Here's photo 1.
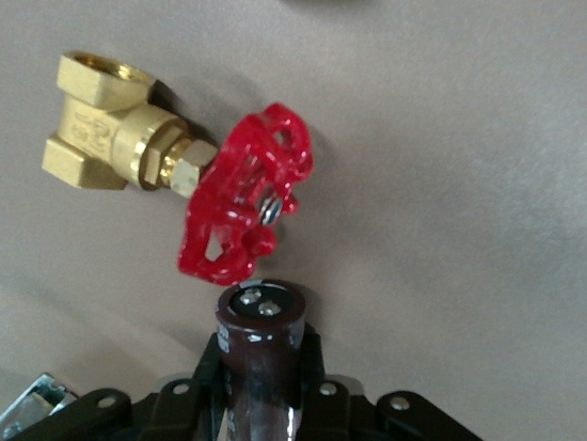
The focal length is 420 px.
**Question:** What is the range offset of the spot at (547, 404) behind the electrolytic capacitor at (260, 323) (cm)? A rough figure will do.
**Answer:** Around 3 centimetres

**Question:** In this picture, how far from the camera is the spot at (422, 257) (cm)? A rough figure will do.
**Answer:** Around 14 centimetres

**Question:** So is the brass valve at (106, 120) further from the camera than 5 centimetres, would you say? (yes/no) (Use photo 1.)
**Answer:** Yes

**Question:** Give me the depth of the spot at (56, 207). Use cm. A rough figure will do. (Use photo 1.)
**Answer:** Around 15 centimetres

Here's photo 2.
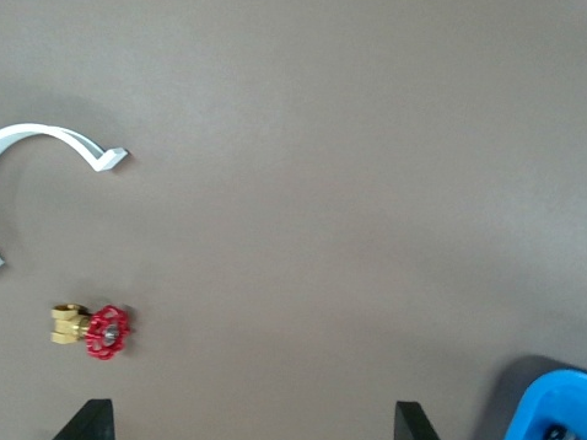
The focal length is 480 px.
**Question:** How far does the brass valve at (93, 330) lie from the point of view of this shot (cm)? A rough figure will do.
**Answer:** Around 43 centimetres

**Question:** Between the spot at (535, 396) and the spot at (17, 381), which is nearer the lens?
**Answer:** The spot at (535, 396)

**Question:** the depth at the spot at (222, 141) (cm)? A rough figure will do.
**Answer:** Around 45 centimetres

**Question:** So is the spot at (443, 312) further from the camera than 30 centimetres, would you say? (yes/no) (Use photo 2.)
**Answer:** Yes

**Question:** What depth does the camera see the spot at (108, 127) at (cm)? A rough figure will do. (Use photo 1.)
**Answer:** Around 11 centimetres

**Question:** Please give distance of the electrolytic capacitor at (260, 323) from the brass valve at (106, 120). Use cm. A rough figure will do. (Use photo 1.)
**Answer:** Around 7 centimetres

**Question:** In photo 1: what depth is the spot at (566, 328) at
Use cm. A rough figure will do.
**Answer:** Around 15 centimetres

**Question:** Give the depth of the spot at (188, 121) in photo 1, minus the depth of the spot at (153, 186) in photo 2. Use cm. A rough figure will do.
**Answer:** -32 centimetres

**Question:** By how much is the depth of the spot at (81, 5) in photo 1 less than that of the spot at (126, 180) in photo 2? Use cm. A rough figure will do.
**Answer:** 33 centimetres

